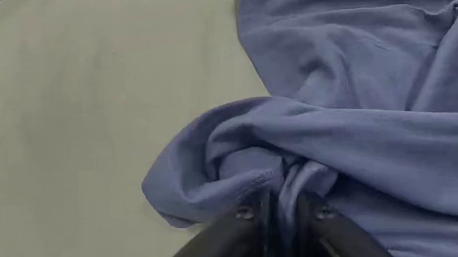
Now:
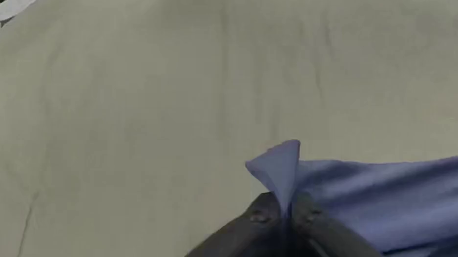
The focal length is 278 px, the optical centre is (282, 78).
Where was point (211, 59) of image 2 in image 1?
out of view
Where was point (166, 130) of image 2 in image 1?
[135, 55]
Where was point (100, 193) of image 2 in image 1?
[51, 129]
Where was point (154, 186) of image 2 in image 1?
[108, 116]
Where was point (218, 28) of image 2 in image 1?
out of view
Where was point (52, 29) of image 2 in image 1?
out of view
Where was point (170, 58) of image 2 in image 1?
out of view
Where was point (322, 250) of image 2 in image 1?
on the gripper
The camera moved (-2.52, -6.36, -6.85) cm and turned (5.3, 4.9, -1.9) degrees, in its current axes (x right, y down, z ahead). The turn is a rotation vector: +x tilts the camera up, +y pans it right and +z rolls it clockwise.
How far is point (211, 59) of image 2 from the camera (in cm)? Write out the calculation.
Match in image 1: out of view, so can't triangulate
Depth ≈ 40.5 cm
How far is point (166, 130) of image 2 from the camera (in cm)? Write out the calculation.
Match in image 1: (135, 55)
Lens distortion: too large to triangulate
Depth ≈ 29.3 cm
